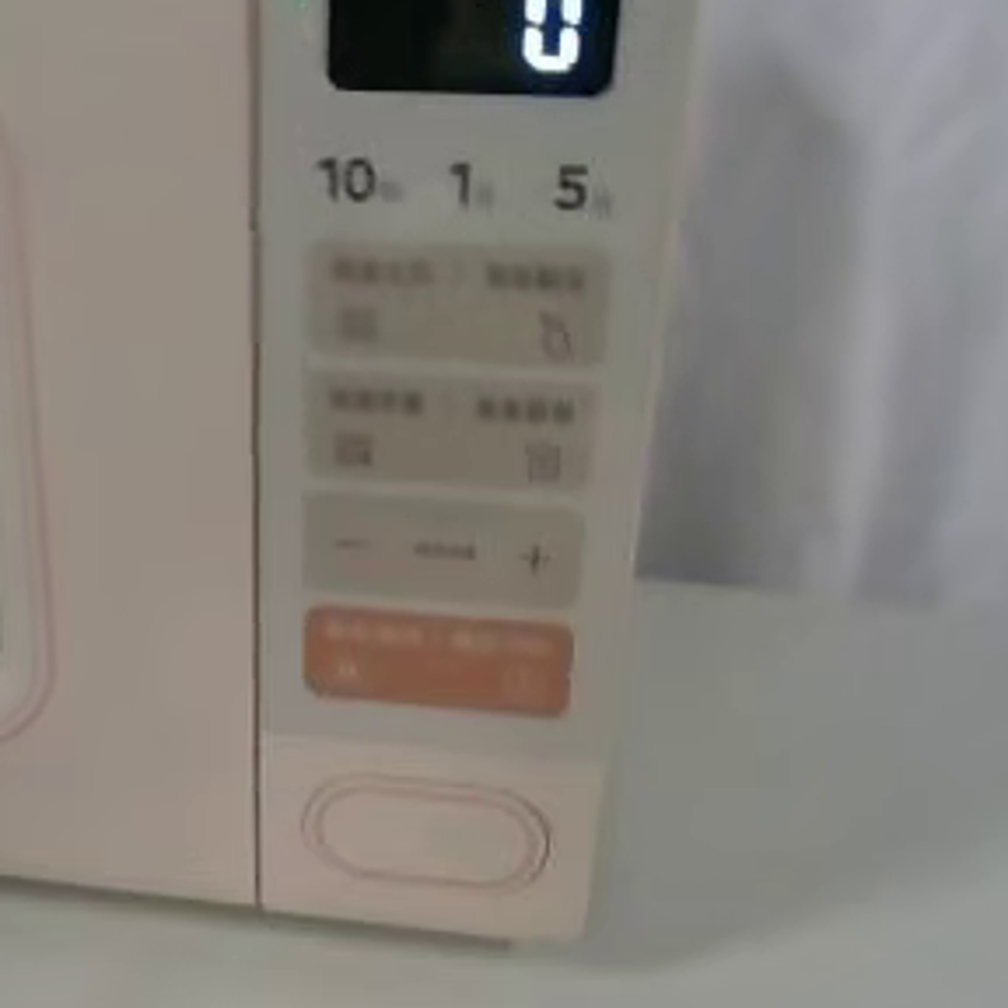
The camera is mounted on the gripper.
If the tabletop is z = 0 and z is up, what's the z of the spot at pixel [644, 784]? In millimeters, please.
0 mm

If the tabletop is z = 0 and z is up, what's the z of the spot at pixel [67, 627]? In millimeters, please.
88 mm

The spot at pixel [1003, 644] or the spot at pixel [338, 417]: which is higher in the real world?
the spot at pixel [338, 417]

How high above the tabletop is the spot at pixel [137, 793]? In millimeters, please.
45 mm

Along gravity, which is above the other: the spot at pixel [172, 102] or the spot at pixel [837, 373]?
the spot at pixel [172, 102]

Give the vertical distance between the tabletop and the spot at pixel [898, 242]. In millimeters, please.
123 mm

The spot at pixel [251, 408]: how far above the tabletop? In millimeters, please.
143 mm

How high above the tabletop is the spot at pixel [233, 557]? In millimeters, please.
110 mm

